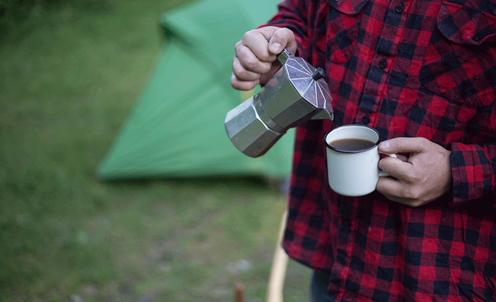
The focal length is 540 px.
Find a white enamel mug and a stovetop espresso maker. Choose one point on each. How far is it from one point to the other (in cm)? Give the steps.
White enamel mug: pixel (353, 161), depth ≈ 74.6 cm
Stovetop espresso maker: pixel (280, 105), depth ≈ 75.6 cm
Difference in the image plane ≈ 12.9 cm
Depth difference = 75.6 - 74.6 = 1.0 cm
Total distance = √(difference in the image plane² + depth difference²) = √(12.9² + 1.0²) = 12.9 cm
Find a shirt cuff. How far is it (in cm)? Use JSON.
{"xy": [470, 173], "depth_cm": 73.6}
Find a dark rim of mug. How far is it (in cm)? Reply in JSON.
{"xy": [353, 151], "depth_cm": 73.5}
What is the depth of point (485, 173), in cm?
74.5
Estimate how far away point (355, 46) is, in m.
0.81
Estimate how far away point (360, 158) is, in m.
0.74
